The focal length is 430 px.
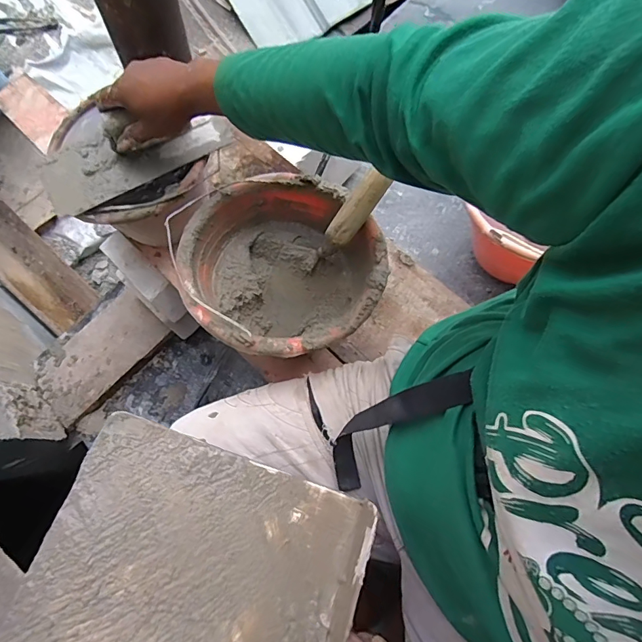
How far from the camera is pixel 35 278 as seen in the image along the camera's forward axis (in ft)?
4.353

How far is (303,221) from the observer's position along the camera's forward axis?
2.041 ft

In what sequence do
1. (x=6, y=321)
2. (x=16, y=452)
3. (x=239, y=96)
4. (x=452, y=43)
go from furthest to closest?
(x=6, y=321) → (x=16, y=452) → (x=239, y=96) → (x=452, y=43)

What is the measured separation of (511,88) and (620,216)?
9.8 cm

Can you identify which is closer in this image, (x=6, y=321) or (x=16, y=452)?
(x=16, y=452)

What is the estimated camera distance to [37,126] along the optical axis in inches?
33.10

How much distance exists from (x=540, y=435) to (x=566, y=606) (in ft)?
0.273

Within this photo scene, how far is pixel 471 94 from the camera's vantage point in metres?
0.259

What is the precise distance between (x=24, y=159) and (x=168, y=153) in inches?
44.43

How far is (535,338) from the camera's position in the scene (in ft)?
0.790

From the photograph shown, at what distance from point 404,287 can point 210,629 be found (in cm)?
52.7

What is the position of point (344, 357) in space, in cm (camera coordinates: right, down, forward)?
(3.3, 5.7, 65.7)

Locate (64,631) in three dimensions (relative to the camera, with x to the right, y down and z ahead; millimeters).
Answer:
(-180, 218, 278)

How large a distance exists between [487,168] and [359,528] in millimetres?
276

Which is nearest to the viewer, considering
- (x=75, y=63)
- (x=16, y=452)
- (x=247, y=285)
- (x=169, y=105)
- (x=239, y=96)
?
(x=239, y=96)

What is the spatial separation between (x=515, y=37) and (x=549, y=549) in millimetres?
269

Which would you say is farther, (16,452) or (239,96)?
(16,452)

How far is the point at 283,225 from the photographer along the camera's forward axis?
62.7 centimetres

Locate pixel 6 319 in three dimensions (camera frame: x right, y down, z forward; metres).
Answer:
(-0.879, -0.004, 1.127)

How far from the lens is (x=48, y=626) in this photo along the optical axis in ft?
0.904

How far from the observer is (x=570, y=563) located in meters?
0.216

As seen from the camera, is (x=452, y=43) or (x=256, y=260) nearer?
(x=452, y=43)

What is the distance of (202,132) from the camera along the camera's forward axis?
23.94 inches
